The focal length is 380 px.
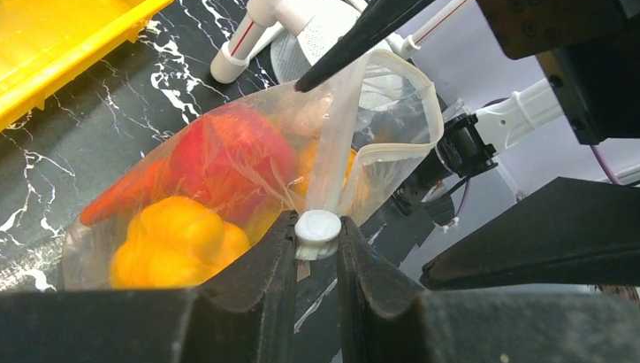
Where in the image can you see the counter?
(132, 109)

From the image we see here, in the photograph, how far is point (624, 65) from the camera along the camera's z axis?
0.420 feet

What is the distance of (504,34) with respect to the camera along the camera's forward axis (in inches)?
5.71

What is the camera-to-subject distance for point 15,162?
0.311 m

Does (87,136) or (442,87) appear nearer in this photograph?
(87,136)

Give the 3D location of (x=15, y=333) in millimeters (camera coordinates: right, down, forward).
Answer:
(-25, 13, 32)

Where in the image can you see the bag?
(398,109)

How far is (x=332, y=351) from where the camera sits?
416mm

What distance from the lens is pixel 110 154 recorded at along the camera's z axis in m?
0.359

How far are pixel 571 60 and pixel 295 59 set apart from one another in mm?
402

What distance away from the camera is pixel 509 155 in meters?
0.829

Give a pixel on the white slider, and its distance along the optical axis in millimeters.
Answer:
[317,225], 124 millimeters

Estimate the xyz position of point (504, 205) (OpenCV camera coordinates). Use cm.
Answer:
(38.0, 5.0, 78.1)

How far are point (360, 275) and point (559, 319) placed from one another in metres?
0.054

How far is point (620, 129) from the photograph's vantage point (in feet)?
0.468

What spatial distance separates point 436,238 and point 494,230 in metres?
0.472

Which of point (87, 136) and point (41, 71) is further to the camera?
point (87, 136)

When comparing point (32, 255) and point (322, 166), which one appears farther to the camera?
point (32, 255)

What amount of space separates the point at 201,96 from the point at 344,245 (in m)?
0.387

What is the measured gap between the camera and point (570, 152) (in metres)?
0.758
